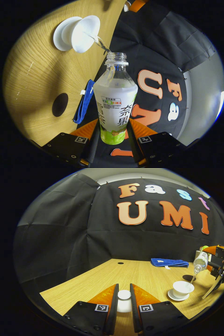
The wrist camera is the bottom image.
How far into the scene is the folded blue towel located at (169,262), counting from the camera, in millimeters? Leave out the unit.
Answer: 516
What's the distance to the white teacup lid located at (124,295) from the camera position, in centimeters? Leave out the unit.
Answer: 9.9
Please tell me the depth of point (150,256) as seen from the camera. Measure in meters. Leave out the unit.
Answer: 0.663
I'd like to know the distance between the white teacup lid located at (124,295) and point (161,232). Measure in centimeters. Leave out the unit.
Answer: 70.2
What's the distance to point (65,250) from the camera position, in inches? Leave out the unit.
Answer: 20.2
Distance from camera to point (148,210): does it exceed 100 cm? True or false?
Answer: false
